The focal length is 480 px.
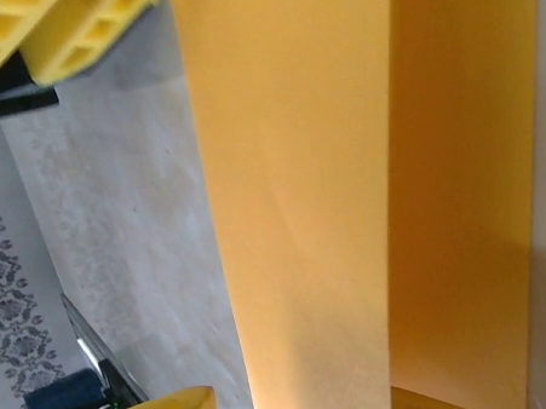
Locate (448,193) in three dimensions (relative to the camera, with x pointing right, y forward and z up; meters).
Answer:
(0.028, 0.076, 0.002)

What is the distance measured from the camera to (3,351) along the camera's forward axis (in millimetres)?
664

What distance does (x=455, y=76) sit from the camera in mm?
69

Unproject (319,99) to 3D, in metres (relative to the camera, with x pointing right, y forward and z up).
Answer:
(0.008, 0.088, 0.019)

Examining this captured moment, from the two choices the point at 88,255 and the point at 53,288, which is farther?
the point at 53,288

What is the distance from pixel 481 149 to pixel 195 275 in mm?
143

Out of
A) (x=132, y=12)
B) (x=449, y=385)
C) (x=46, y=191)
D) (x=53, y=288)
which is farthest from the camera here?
(x=53, y=288)

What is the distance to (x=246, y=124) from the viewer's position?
4.50 inches

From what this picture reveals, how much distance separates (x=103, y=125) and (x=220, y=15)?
0.449 ft

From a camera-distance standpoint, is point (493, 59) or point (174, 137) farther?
point (174, 137)

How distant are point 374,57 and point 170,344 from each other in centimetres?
22.8

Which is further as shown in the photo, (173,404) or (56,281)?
(56,281)

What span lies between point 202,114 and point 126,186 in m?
0.110

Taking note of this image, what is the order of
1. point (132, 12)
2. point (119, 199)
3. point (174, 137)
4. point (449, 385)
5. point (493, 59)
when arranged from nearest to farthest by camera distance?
point (493, 59) → point (449, 385) → point (132, 12) → point (174, 137) → point (119, 199)

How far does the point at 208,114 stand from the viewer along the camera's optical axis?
0.132 meters

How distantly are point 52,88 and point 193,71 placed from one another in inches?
2.46

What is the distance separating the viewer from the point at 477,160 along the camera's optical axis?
71 millimetres

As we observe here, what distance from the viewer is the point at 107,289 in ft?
1.207

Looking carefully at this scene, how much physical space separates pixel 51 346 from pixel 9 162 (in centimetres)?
27.2

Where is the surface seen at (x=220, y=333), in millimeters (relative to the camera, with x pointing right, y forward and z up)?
(-21, 190, -52)

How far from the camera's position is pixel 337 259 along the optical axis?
94 millimetres

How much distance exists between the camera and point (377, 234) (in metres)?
0.083

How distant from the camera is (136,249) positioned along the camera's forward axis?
256 mm
